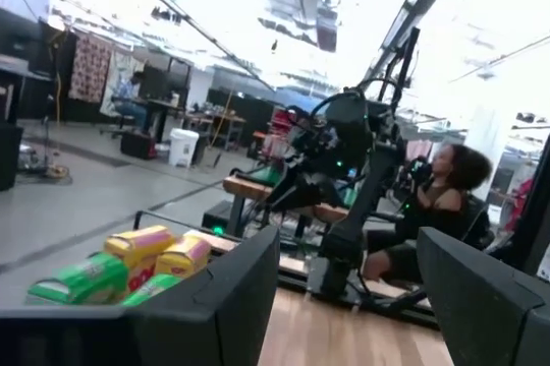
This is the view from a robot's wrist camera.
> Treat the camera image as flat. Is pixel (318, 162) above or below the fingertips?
Above.
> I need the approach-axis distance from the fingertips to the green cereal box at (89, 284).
About 14.8 cm.
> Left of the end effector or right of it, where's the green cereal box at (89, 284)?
Left.
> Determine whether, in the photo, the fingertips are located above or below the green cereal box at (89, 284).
Above.
